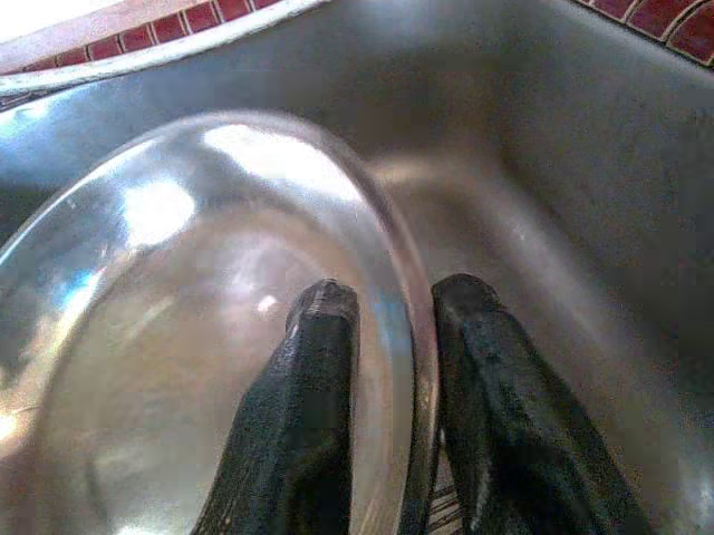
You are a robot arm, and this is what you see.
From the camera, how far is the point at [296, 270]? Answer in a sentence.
The camera's distance to the point at [296, 270] comes out to 13.9 centimetres.
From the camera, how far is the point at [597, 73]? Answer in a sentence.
The camera's distance to the point at [597, 73] comes out to 19.5 centimetres.
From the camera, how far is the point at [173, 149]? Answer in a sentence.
The camera's distance to the point at [173, 149] comes out to 15.8 centimetres.
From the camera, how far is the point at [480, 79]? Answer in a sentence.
The camera's distance to the point at [480, 79] comes out to 27.3 centimetres.
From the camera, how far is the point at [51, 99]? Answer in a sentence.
The camera's distance to the point at [51, 99] comes out to 25.1 centimetres.
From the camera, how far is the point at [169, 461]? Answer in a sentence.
The camera's distance to the point at [169, 461] comes out to 13.3 centimetres.
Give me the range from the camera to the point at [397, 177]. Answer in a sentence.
The point at [397, 177] is at a depth of 32.9 centimetres.
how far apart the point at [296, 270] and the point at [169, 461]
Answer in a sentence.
The vector from the point at [296, 270] to the point at [169, 461] has a length of 6.9 centimetres.
